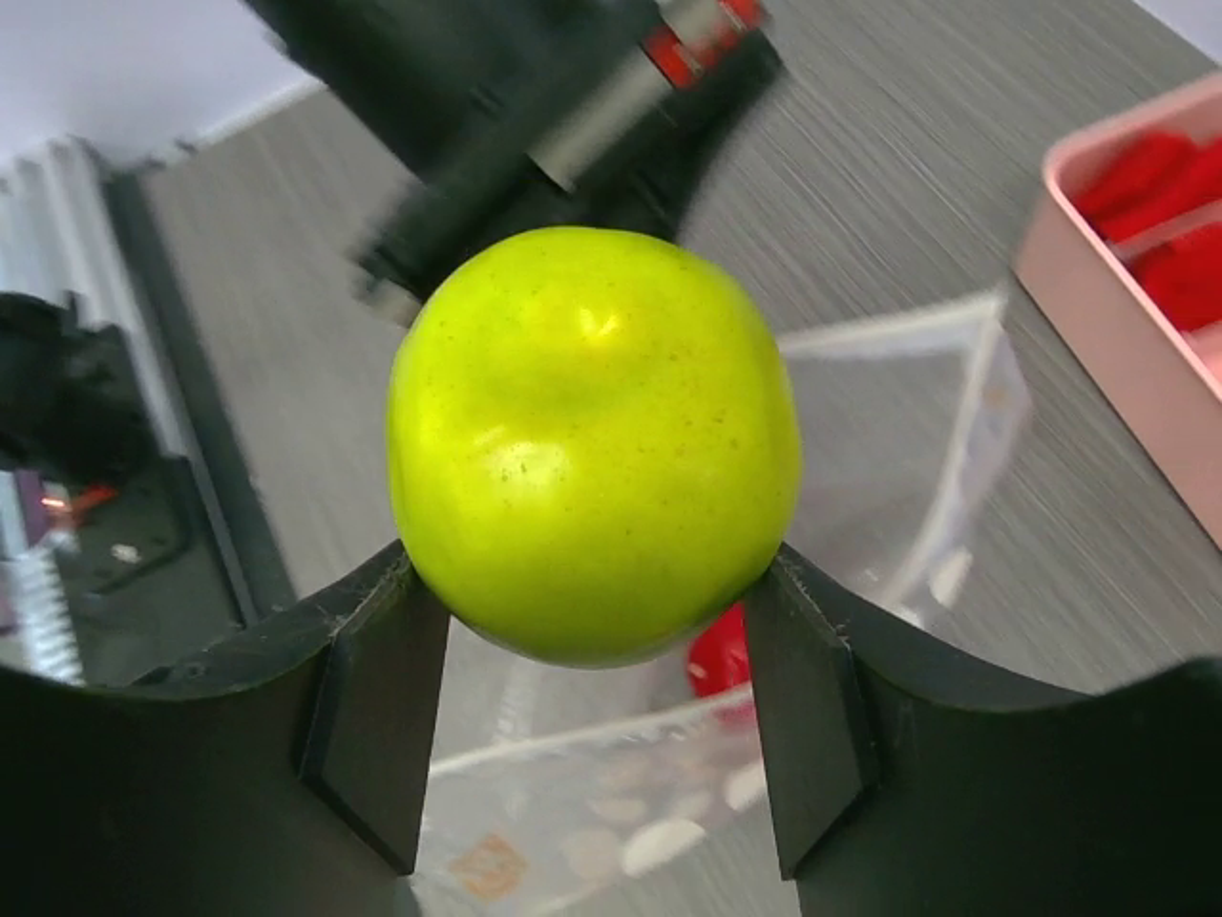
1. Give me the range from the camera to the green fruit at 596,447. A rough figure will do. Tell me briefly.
0.10 metres, roughly.
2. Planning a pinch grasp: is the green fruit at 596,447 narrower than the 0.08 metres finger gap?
yes
